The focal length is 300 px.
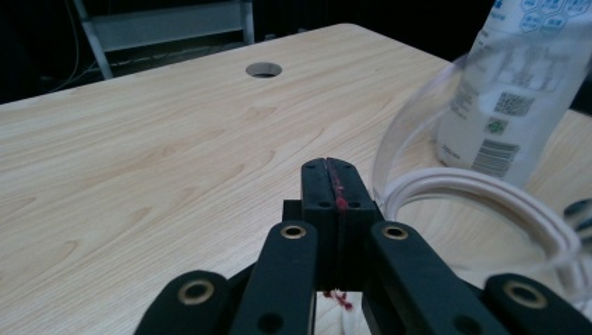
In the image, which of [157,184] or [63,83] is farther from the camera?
[63,83]

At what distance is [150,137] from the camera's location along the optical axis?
0.296 meters

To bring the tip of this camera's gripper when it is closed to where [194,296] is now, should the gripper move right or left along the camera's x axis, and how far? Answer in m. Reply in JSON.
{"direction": "left", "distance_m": 0.029}

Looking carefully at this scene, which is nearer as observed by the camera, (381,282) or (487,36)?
(381,282)

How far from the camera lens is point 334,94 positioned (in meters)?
0.373

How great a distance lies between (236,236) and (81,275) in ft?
0.326

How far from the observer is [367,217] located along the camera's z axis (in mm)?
81

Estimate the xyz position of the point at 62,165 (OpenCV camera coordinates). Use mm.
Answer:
(-205, -2, 263)

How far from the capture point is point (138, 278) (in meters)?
0.192

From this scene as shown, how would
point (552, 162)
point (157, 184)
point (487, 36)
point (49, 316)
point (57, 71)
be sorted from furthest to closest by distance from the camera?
point (57, 71) > point (552, 162) > point (157, 184) > point (487, 36) > point (49, 316)

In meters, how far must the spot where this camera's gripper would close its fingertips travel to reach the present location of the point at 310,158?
0.170

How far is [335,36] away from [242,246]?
1.394 feet

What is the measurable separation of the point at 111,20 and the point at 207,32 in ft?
1.402

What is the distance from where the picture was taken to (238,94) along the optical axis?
36.3cm

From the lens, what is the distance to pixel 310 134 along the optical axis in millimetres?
310

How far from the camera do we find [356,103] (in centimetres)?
35.8

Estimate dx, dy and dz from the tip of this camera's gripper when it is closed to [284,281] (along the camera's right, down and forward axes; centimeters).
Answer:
(-1.2, 1.4, -5.6)

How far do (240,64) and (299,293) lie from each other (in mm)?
411

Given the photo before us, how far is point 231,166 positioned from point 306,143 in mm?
78

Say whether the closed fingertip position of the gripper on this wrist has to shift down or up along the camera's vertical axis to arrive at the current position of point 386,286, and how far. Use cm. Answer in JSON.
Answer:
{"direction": "down", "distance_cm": 1.8}

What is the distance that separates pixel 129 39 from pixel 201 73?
4.096 ft

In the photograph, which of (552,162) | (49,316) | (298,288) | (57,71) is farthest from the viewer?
(57,71)

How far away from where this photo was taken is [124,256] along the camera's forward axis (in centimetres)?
20.3

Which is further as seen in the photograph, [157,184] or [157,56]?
[157,56]

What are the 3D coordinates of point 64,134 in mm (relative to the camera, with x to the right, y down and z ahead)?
(-226, -33, 294)

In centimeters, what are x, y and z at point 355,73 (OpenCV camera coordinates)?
(8.1, -13.1, 41.8)

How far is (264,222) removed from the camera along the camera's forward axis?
0.745ft
